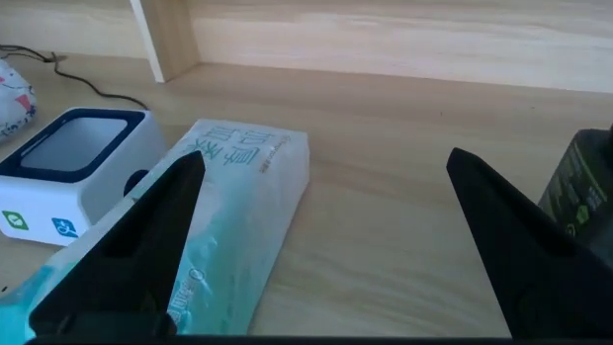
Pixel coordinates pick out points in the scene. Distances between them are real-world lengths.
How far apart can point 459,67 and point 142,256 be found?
1.607 feet

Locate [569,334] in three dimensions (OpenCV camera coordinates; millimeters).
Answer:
(53, 33, 66)

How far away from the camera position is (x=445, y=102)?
16.76 inches

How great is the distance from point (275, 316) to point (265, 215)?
0.065 m

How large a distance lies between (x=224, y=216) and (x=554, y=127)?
379mm

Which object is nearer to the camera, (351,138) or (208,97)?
(351,138)

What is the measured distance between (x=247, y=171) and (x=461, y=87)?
0.372 meters

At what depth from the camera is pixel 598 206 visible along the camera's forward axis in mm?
141

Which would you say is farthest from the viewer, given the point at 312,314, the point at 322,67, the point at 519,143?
the point at 322,67

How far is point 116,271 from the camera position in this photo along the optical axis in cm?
7.1

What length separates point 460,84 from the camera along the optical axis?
18.17 inches

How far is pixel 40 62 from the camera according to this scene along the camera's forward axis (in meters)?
0.671

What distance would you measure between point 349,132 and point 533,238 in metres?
0.304

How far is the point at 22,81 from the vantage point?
454 mm

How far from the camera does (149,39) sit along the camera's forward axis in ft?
1.660

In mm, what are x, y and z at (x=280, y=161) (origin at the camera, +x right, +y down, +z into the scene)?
(-19, -8, 238)

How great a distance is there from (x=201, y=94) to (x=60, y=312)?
0.467m

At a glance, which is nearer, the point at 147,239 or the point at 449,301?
the point at 147,239

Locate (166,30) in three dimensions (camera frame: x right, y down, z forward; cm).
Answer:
(-23.1, -23.5, 53.1)

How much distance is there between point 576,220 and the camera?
15.7 cm

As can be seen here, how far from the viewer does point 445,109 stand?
1.343 ft

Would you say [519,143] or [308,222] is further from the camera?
[519,143]

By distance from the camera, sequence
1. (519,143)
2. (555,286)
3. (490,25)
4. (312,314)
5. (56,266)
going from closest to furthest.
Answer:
(555,286)
(56,266)
(312,314)
(519,143)
(490,25)
